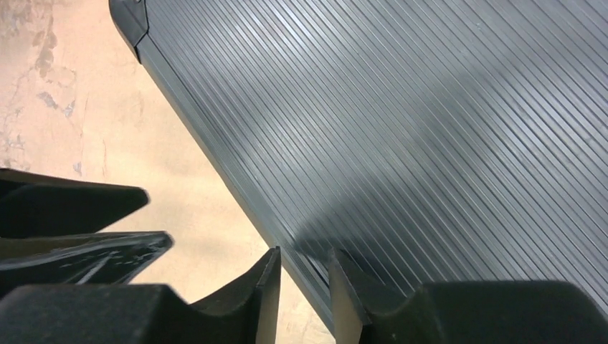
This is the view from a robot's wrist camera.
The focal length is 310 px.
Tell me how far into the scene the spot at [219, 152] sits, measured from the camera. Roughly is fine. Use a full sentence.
From where the picture was taken, the spot at [219, 152] is about 17 cm away.

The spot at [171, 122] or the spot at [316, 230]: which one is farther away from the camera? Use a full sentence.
Seen from the camera, of the spot at [171, 122] and the spot at [316, 230] the further one is the spot at [171, 122].

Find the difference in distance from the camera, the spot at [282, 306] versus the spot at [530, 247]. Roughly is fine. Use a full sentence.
From the camera, the spot at [282, 306] is more distant than the spot at [530, 247] by 17 cm.

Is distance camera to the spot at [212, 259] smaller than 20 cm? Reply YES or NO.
NO

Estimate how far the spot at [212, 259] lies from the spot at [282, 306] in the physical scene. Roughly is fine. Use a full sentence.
Going straight from the spot at [282, 306] to the spot at [212, 259] covers 8 cm.

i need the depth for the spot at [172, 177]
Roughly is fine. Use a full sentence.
From where the picture was taken, the spot at [172, 177] is about 32 cm away.

